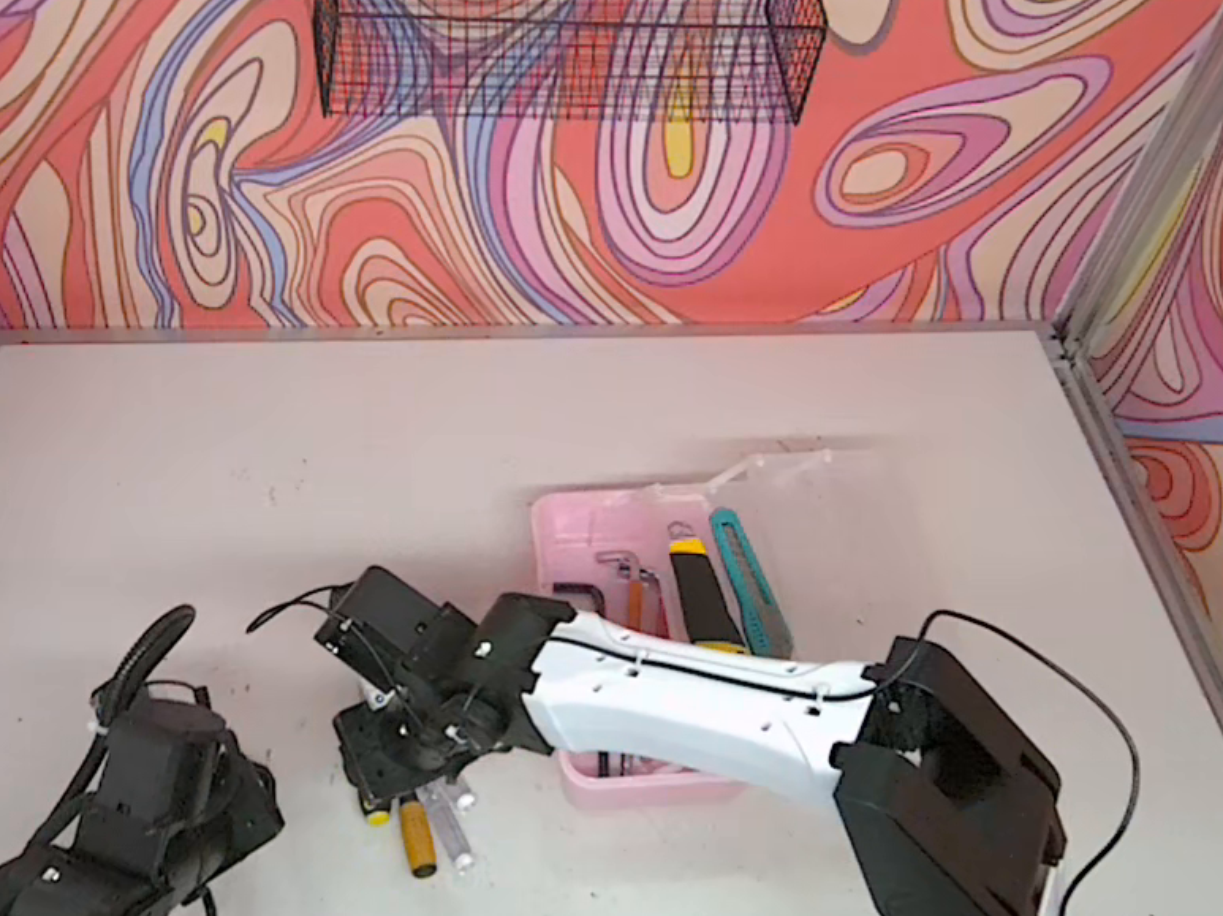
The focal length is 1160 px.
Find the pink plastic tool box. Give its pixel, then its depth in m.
(625, 556), 1.030 m
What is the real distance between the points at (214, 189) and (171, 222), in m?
0.064
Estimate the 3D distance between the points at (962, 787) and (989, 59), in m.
0.764
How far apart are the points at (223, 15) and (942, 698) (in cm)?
81.6
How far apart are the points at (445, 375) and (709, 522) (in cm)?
40.0
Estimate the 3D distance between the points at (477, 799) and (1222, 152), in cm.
88.4
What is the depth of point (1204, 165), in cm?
108.4
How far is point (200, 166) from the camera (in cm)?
112.8
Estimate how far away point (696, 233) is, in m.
1.201
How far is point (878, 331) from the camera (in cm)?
128.0
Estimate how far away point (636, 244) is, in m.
1.202
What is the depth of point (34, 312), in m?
1.257
